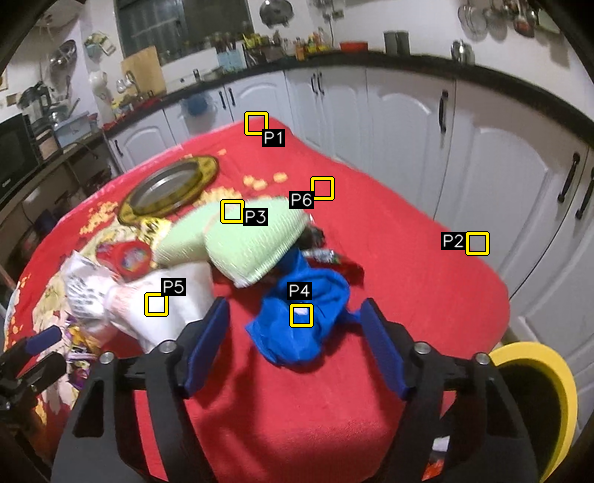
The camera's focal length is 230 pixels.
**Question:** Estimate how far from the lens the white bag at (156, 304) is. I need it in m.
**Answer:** Around 0.097 m.

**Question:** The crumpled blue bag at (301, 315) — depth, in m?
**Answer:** Around 0.130 m.

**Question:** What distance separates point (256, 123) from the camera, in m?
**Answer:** Around 0.459 m.

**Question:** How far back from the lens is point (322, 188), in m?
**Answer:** Around 0.252 m.

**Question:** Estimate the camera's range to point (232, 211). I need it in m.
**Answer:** Around 0.171 m.

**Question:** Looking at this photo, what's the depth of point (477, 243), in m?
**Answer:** Around 0.533 m.

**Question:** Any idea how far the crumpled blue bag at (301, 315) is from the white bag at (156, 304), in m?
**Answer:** Around 0.082 m.

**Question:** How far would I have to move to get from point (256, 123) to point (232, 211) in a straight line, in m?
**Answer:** Around 0.381 m.

